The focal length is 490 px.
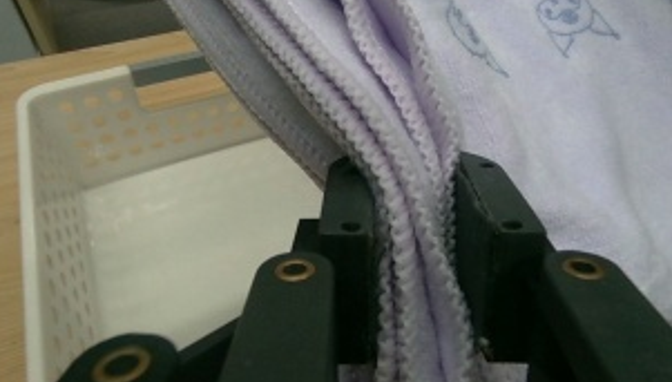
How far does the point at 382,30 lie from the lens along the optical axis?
105mm

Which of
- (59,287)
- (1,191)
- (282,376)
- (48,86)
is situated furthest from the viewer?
(1,191)

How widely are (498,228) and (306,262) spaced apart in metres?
0.030

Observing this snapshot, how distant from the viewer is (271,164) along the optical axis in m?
0.381

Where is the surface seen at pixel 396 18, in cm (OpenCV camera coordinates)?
(1.3, -3.8, 10.3)

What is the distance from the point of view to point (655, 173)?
14.0 centimetres

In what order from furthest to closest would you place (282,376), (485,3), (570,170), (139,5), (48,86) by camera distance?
(139,5)
(48,86)
(485,3)
(570,170)
(282,376)

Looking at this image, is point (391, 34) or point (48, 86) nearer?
point (391, 34)

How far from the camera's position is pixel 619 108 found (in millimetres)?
146

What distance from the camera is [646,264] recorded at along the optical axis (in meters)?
0.117

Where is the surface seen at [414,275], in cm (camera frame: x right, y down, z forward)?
(1.4, 1.5, 8.7)

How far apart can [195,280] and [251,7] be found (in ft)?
0.817

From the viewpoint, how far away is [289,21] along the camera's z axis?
9.2cm

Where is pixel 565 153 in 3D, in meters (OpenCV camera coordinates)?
(0.062, -0.010, 0.127)

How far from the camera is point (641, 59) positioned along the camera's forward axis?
0.156 meters

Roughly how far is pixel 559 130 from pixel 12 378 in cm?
29.7

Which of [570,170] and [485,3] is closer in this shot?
[570,170]

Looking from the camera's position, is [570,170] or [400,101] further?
[570,170]

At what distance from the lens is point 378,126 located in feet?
0.293

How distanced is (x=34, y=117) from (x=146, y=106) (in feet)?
0.271

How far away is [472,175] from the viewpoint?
8.9 centimetres

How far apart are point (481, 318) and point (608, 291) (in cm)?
2.2

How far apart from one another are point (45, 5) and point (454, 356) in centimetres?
187.1
